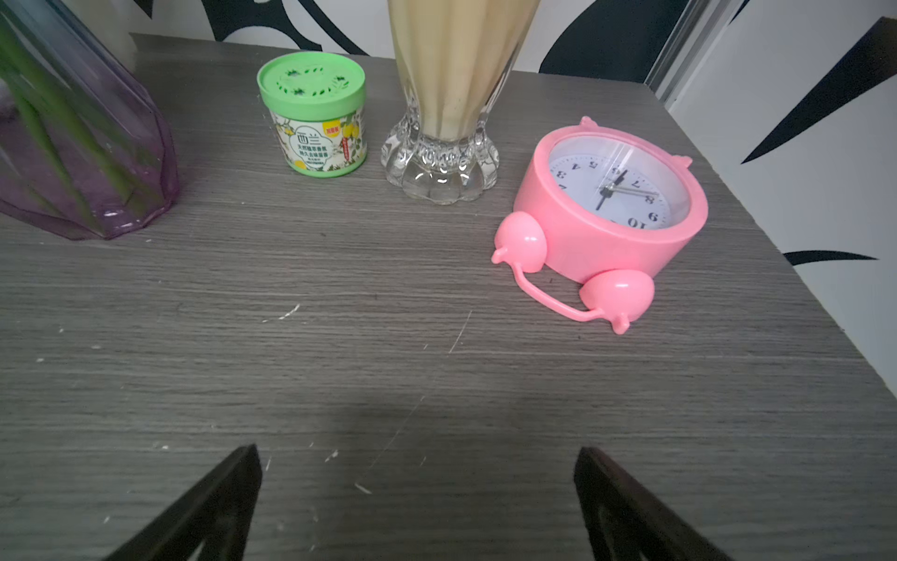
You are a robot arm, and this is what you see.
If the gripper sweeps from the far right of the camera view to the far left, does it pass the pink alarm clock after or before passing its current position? Before
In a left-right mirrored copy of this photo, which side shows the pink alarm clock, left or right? Left
